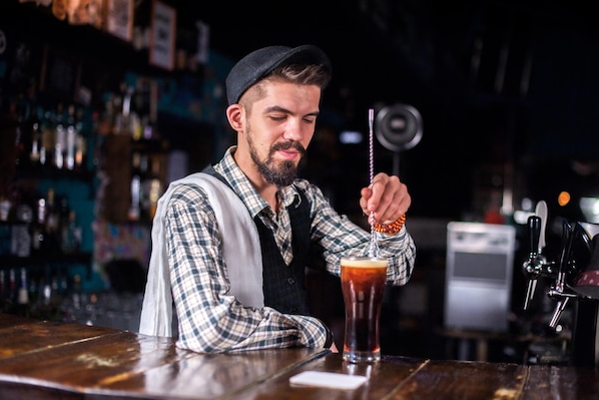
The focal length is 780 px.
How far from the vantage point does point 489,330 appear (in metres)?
6.47

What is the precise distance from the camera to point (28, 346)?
1.80 meters

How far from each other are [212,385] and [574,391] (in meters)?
0.72

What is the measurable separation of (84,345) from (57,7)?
2.43 metres

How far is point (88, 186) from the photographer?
4.94 m

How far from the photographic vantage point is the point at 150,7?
480 centimetres

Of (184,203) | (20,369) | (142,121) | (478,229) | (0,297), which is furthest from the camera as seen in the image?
(478,229)

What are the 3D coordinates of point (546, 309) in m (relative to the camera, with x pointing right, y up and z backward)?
(1.46, -0.65, -4.60)

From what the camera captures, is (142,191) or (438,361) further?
(142,191)

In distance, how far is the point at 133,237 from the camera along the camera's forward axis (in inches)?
221

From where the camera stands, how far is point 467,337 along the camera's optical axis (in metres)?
6.28

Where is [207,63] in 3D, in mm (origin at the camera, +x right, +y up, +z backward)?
(-819, 1218, -6926)

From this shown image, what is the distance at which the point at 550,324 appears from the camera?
2.05 meters

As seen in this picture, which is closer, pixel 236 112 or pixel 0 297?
pixel 236 112

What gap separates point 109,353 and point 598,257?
1.35 meters

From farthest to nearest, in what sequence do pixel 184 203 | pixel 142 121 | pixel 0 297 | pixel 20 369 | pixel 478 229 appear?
1. pixel 478 229
2. pixel 142 121
3. pixel 0 297
4. pixel 184 203
5. pixel 20 369

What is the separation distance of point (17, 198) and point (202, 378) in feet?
8.95

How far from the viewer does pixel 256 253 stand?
2146mm

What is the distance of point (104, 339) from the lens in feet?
6.32

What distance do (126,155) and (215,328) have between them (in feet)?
11.2

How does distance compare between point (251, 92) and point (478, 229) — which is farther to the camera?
point (478, 229)

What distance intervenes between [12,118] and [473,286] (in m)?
4.20

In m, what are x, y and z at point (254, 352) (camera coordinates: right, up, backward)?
(-0.10, -0.35, -1.81)
